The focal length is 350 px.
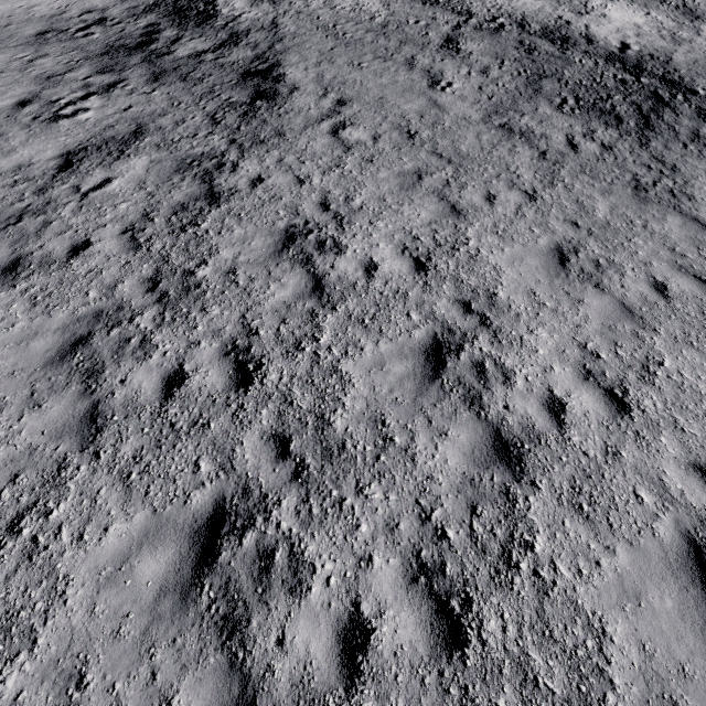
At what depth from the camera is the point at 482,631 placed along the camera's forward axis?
375 centimetres

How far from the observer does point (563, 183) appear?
9.27m

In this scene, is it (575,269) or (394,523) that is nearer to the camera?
(394,523)

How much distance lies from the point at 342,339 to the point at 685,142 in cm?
1292

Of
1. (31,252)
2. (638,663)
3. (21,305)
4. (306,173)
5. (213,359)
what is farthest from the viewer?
(306,173)

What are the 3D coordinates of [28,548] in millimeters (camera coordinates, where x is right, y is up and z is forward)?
(-3706, -2234, 4027)

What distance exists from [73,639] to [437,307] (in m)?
6.49

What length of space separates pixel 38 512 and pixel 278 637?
325 centimetres

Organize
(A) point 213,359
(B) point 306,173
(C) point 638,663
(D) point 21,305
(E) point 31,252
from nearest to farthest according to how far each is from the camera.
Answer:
(C) point 638,663, (A) point 213,359, (D) point 21,305, (E) point 31,252, (B) point 306,173

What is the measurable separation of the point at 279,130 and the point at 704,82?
15.8 metres

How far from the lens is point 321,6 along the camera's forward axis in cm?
1694

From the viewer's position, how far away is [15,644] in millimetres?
3541

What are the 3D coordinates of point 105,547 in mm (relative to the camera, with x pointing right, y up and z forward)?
(-2853, -2243, 4066)

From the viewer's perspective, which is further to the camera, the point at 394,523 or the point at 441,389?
the point at 441,389

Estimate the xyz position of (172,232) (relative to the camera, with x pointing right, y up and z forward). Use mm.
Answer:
(-3832, 2566, 7500)

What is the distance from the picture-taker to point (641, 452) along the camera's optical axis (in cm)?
501

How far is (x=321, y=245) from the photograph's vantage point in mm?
7449

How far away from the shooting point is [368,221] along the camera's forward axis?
8.02 m

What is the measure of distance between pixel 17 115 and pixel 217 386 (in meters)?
11.9

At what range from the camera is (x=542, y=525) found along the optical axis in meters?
4.39

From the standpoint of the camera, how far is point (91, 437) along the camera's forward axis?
4.82 m

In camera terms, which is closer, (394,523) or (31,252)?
(394,523)

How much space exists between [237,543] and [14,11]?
1003 inches
